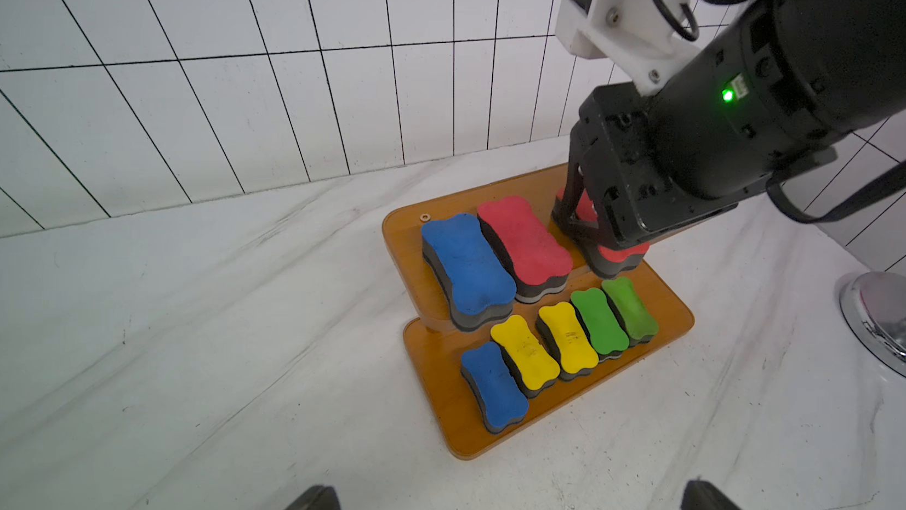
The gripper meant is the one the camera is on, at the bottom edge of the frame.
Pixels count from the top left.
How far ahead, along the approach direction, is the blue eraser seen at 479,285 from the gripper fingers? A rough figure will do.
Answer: ~12 cm
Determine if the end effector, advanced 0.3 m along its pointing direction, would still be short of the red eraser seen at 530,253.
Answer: No
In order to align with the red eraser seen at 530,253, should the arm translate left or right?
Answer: Right
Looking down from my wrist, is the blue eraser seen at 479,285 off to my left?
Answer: Yes
